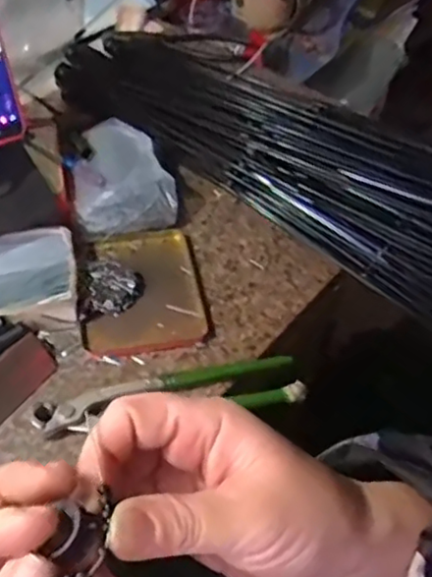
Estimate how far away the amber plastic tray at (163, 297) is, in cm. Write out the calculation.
Edge pixels: (80, 327), (211, 327)
Physical size ~ 11.1 cm
Size in pixels = 211 - 80 = 131 px
Focal length ~ 650 px
Distance from the camera = focal length * physical size / size in pixels = 650 * 11.1 / 131 = 55.1 cm
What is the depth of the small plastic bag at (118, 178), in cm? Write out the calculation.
Edge pixels: (116, 119), (116, 235)
Physical size ~ 10.7 cm
Size in pixels = 235 - 119 = 116 px
Distance from the camera = focal length * physical size / size in pixels = 650 * 10.7 / 116 = 60.0 cm
